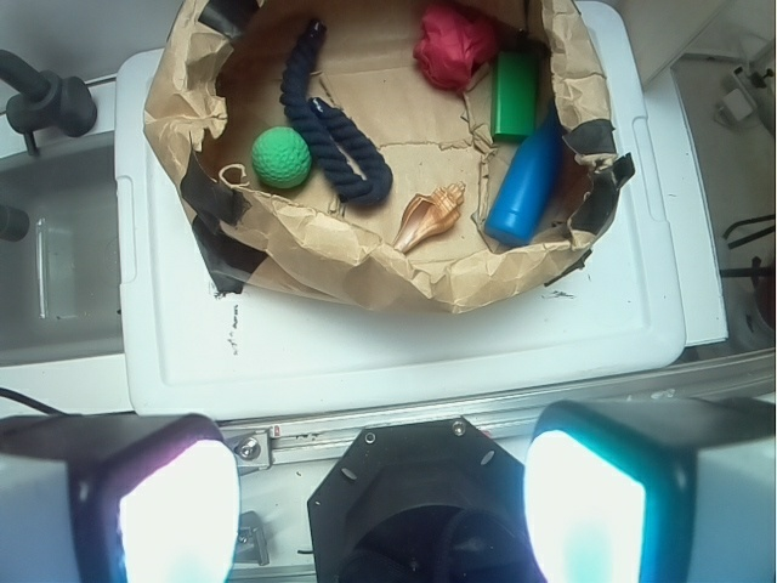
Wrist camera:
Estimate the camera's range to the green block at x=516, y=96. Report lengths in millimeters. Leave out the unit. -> 288
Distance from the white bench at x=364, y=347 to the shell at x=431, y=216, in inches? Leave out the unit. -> 4.2
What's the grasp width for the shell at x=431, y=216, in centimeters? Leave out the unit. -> 3.3
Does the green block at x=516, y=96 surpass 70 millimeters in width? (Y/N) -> N.
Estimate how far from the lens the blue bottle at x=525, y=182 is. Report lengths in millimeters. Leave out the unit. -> 272
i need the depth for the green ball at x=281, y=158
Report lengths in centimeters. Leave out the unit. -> 26.9
